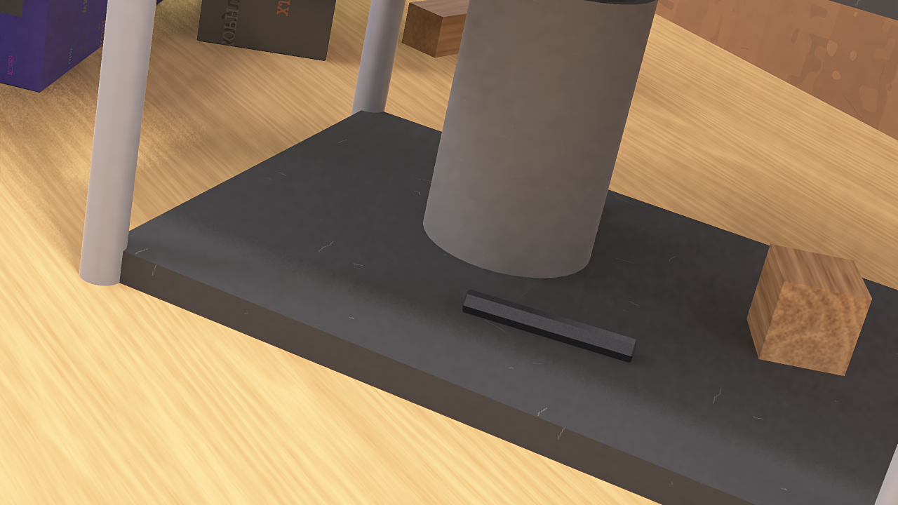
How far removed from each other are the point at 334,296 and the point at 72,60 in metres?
0.259

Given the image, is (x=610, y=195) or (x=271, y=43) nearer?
(x=610, y=195)

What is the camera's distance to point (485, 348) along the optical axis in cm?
53.1

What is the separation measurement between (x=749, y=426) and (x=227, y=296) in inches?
7.40

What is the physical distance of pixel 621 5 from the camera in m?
0.549

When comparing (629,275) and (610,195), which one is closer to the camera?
(629,275)

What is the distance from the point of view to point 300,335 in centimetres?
52.3

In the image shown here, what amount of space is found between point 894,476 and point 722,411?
87 mm

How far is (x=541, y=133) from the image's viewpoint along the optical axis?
0.565 metres

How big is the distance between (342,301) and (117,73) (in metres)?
0.113

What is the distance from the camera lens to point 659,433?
501mm

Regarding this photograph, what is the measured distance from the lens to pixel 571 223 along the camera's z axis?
58.7 cm

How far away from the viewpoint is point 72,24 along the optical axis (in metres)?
0.718

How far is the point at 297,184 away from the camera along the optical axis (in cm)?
62.9

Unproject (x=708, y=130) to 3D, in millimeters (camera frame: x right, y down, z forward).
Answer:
(146, -69, 845)

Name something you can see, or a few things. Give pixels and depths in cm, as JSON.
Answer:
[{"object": "cube", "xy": [808, 310], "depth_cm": 55.7}, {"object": "mug", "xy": [534, 131], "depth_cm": 56.4}]

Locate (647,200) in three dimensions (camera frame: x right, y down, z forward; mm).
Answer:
(96, -25, 729)

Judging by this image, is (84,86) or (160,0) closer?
(84,86)
